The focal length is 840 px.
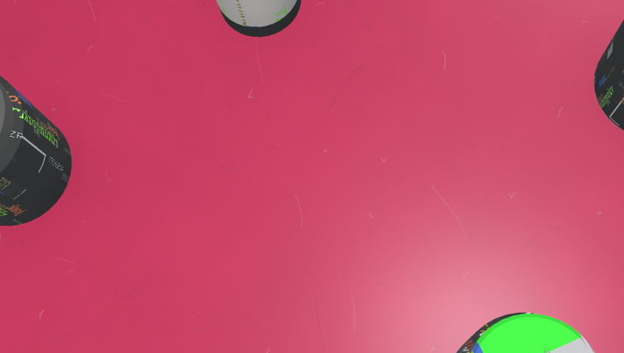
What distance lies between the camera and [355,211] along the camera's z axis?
1.744ft

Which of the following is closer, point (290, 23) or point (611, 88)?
point (611, 88)

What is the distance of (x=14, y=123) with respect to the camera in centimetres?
47.2

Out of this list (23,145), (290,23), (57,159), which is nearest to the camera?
(23,145)

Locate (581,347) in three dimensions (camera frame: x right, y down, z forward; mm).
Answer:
(129, 82, 400)

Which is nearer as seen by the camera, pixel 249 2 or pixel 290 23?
pixel 249 2

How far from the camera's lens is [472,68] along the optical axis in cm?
55.3

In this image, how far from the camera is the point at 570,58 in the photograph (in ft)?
1.802

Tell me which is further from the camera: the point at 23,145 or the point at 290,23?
the point at 290,23

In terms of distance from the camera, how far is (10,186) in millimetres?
486

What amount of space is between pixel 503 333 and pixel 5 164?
0.931 feet

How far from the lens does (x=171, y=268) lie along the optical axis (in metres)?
0.530

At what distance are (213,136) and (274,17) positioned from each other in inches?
3.47

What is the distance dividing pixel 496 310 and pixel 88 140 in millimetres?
286

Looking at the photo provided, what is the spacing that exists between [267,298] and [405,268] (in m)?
0.087

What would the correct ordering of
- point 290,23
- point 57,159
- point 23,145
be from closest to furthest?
point 23,145
point 57,159
point 290,23

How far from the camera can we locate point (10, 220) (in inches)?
20.80

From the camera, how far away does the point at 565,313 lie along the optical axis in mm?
504

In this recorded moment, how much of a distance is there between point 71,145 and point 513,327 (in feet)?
1.035

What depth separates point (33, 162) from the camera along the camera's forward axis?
49.4 cm

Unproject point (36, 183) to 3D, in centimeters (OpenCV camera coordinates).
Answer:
(-16.7, 0.4, 50.8)

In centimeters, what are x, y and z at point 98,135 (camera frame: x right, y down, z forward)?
(-14.2, -2.7, 56.0)

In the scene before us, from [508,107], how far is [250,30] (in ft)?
0.583
